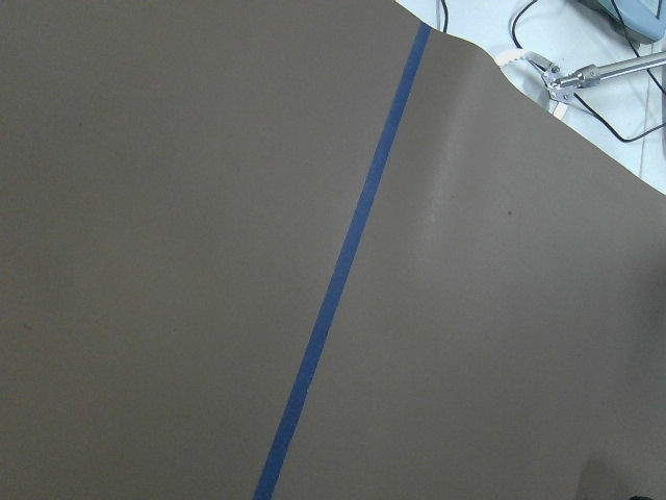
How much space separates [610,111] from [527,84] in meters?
0.154

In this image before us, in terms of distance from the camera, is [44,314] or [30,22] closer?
[44,314]

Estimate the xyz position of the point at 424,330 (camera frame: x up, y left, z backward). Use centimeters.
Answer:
(-5.3, -6.1, -32.9)

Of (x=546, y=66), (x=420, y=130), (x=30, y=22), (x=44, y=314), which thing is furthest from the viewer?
(x=546, y=66)

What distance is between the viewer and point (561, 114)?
58.4 cm

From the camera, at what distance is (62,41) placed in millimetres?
267

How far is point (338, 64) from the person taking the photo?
0.345 metres

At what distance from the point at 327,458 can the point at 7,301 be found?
18.8 cm

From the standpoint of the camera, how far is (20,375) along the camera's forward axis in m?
0.228

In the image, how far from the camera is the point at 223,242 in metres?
0.283

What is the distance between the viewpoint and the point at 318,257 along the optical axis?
1.006 ft

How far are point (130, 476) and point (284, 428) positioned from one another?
0.269ft

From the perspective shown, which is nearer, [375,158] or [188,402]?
[188,402]

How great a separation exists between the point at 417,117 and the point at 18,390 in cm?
30.3

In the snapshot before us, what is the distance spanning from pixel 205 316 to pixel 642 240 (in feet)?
1.337

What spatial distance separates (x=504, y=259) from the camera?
0.374 metres

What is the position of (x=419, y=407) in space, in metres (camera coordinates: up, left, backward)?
(-0.101, -0.056, -0.316)

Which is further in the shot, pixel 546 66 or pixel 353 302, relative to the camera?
pixel 546 66

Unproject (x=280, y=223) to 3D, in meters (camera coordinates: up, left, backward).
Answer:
(0.018, 0.033, -0.300)

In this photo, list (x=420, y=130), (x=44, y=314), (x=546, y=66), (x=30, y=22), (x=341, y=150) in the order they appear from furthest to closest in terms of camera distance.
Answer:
1. (x=546, y=66)
2. (x=420, y=130)
3. (x=341, y=150)
4. (x=30, y=22)
5. (x=44, y=314)

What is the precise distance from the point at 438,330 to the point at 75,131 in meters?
0.254

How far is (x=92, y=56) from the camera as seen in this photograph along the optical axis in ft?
0.894

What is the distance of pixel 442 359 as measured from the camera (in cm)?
33.1
